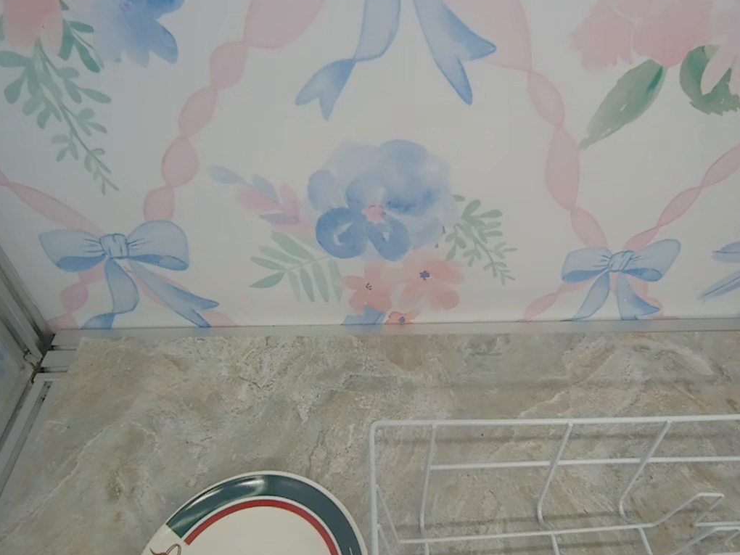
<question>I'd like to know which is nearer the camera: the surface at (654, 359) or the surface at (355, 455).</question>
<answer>the surface at (355, 455)</answer>
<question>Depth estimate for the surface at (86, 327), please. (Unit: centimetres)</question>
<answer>about 59 cm</answer>
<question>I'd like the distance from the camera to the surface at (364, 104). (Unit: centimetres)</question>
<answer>about 45 cm</answer>
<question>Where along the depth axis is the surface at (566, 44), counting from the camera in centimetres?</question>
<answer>about 43 cm</answer>
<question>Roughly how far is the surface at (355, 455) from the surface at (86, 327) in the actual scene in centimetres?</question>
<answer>about 36 cm</answer>
